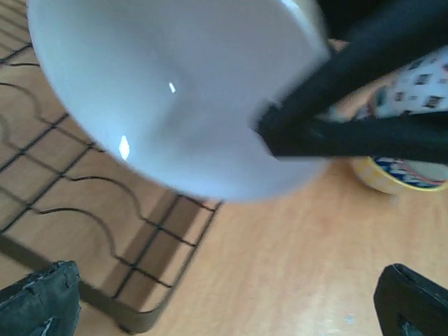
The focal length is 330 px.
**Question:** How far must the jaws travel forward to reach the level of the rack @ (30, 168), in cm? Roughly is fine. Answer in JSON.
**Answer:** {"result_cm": 18}

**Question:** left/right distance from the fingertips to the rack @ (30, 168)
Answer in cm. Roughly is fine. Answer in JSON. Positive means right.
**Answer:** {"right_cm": -17}

